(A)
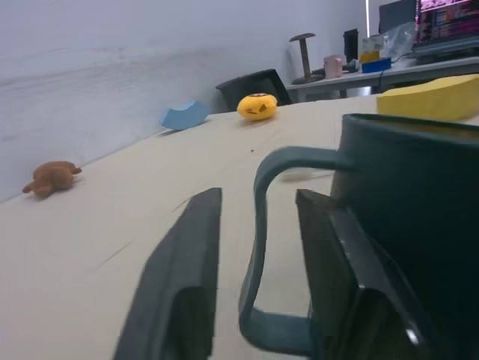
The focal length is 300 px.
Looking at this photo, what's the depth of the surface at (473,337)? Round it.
approximately 6 cm

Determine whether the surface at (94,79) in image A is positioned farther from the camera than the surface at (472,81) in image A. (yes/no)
yes

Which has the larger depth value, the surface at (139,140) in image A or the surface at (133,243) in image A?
the surface at (139,140) in image A

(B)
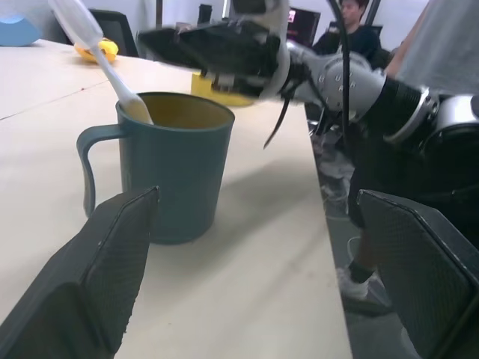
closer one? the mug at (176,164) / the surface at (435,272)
the surface at (435,272)

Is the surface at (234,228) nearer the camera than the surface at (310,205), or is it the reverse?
the surface at (234,228)

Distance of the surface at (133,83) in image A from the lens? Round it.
approximately 79 cm

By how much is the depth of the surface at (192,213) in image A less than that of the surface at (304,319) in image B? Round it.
11 cm

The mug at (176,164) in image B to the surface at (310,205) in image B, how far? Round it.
approximately 17 cm

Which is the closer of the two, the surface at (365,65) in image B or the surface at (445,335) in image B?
the surface at (445,335) in image B

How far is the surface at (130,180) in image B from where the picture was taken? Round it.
approximately 21 cm

